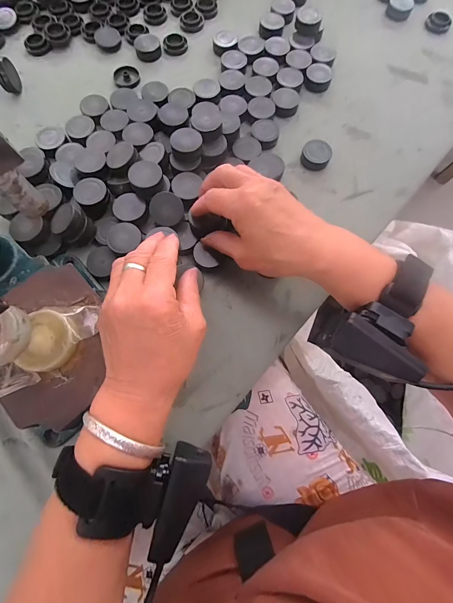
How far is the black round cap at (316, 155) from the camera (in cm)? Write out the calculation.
Edge pixels: (300, 155), (332, 155)
Real size ≈ 3.7 cm
Size in pixels = 332 - 300 = 32 px
Focal length ≈ 280 px
Depth = focal length * real size / size in pixels = 280 * 3.7 / 32 = 32.4 cm
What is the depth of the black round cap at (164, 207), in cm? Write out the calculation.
Edge pixels: (167, 191), (167, 227)
Real size ≈ 3.5 cm
Size in pixels = 227 - 191 = 36 px
Depth = focal length * real size / size in pixels = 280 * 3.5 / 36 = 27.2 cm
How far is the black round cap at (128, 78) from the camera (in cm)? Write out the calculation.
Edge pixels: (113, 77), (140, 77)
Real size ≈ 3.5 cm
Size in pixels = 140 - 113 = 27 px
Depth = focal length * real size / size in pixels = 280 * 3.5 / 27 = 36.3 cm
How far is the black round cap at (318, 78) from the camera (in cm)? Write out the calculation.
Edge pixels: (318, 62), (318, 93)
Real size ≈ 3.9 cm
Size in pixels = 93 - 62 = 31 px
Depth = focal length * real size / size in pixels = 280 * 3.9 / 31 = 35.2 cm
